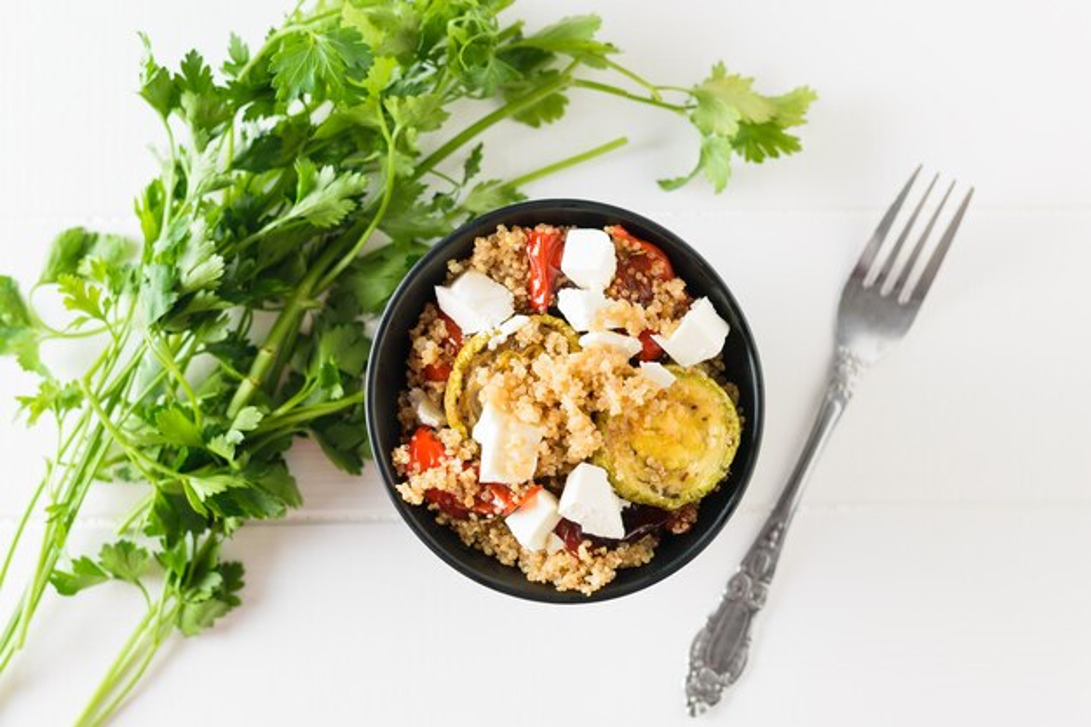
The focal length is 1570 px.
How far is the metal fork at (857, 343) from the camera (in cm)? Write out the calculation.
Edge pixels: (940, 177), (685, 701)
Physical size ~ 19.1 cm
Size in pixels = sqrt((940 - 685)**2 + (701 - 177)**2) = 583 px
Depth = focal length * physical size / size in pixels = 1570 * 19.1 / 583 = 51.4 cm
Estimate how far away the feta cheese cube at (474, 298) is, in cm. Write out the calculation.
Edge pixels: (448, 317), (506, 287)
Physical size ~ 1.9 cm
Size in pixels = sqrt((506 - 448)**2 + (317 - 287)**2) = 65 px
Depth = focal length * physical size / size in pixels = 1570 * 1.9 / 65 = 45.9 cm
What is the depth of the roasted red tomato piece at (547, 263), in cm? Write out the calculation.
Edge pixels: (547, 225), (537, 311)
Physical size ~ 2.5 cm
Size in pixels = sqrt((547 - 537)**2 + (311 - 225)**2) = 87 px
Depth = focal length * physical size / size in pixels = 1570 * 2.5 / 87 = 45.1 cm
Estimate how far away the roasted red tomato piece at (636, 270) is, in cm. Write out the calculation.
Edge pixels: (624, 228), (624, 298)
Physical size ~ 2.0 cm
Size in pixels = 298 - 228 = 70 px
Depth = focal length * physical size / size in pixels = 1570 * 2.0 / 70 = 44.9 cm
